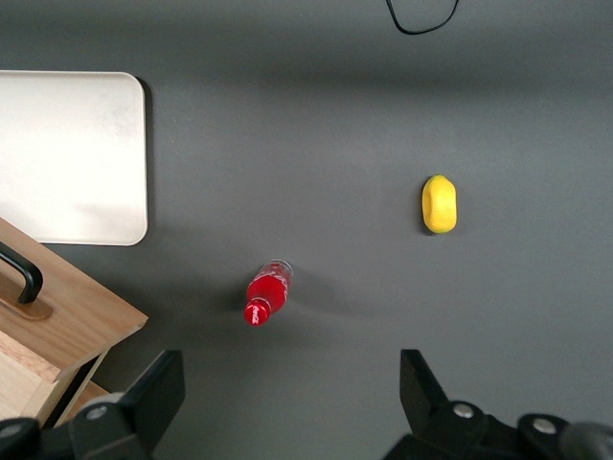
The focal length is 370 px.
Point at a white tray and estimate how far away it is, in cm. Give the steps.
Position in the image: (73, 182)
Edges: (73, 72), (73, 242)
Span in pixels = 242 - 72 = 170 px
Real span ≈ 27.2 cm
Distance = focal length * real span / span in pixels = 370 * 27.2 / 170 = 59.2 cm
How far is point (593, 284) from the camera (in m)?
0.59
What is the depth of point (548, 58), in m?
0.55
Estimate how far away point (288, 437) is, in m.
0.64
